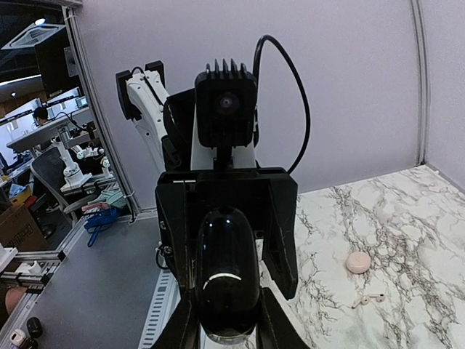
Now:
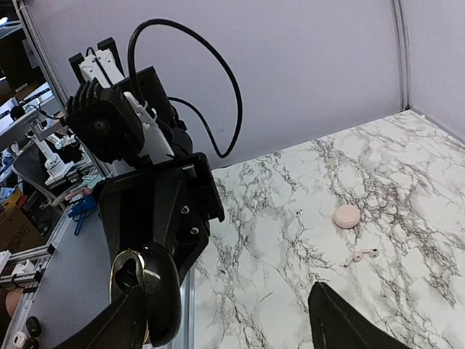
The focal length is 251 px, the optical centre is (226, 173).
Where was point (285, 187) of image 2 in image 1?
[302, 230]
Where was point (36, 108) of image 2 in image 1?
[67, 116]
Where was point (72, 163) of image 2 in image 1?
[90, 175]
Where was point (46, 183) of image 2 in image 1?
[62, 189]
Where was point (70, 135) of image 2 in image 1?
[93, 148]
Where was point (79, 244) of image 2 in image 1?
[91, 256]
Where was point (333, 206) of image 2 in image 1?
[346, 251]
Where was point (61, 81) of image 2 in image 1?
[98, 95]
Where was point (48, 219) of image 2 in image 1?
[52, 224]
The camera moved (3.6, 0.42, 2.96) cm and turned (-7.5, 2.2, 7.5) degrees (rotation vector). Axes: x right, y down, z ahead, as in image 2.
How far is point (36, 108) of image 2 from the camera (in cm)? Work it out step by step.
Match in image 1: (67, 116)
Lens distortion: too large to triangulate
Depth by eye ≈ 68.1 cm
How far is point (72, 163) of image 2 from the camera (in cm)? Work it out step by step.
Match in image 1: (90, 175)
Lens distortion: too large to triangulate
Depth by eye ≈ 118.2 cm
